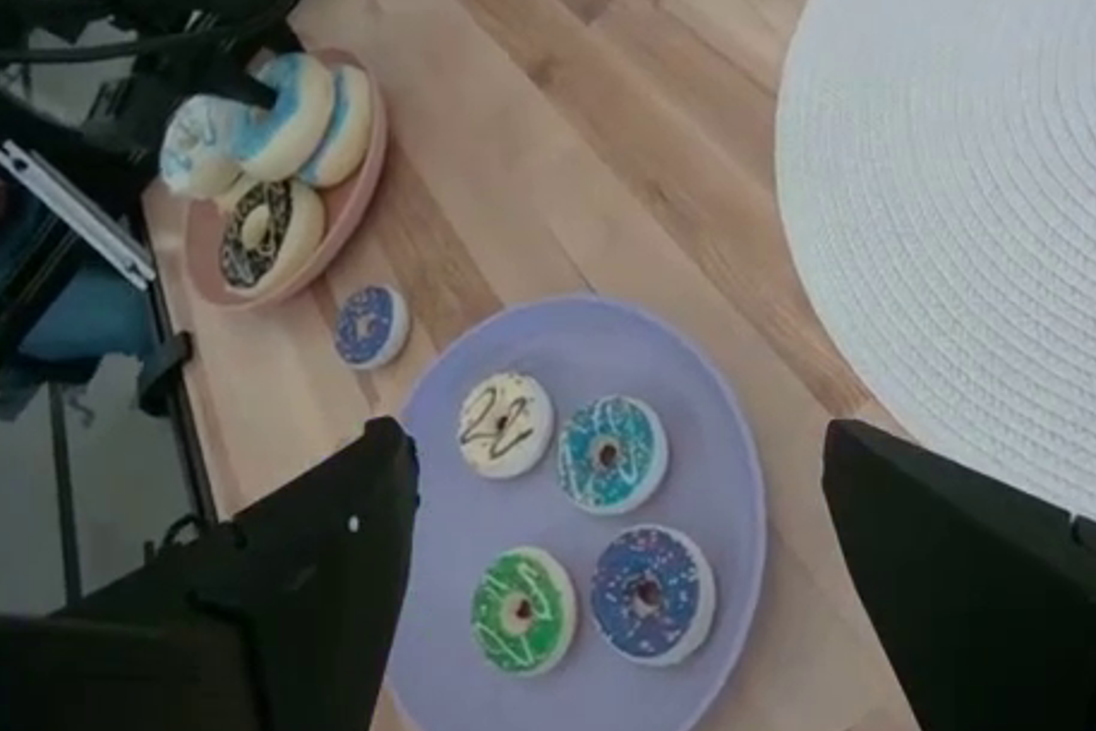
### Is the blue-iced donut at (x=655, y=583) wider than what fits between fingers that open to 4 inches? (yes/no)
No

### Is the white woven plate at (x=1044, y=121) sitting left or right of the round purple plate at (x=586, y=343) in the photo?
right

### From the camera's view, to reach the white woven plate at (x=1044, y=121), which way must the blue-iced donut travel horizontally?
right

